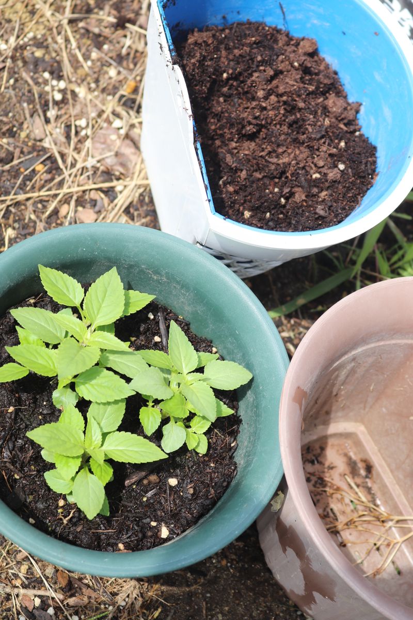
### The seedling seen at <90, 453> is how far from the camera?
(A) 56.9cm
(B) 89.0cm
(A)

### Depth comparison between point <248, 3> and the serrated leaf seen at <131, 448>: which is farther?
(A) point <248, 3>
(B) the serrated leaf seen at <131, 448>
(A)

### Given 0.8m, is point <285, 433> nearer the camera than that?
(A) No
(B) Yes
(B)

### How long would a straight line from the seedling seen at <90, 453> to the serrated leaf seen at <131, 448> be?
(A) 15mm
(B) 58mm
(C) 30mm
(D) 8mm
(C)

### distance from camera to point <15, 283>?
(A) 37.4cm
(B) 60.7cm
(B)

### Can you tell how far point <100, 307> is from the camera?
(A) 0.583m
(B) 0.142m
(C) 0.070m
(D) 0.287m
(A)

